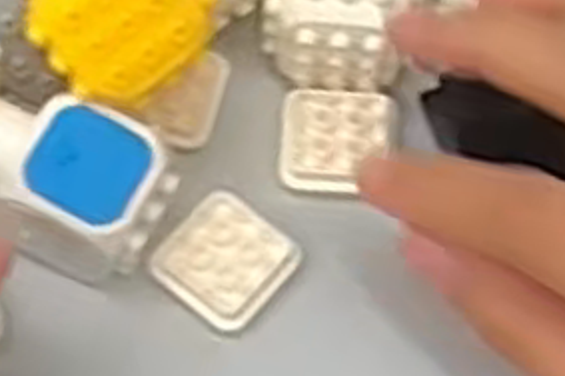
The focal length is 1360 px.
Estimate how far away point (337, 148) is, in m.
0.329
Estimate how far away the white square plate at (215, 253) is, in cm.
31.6
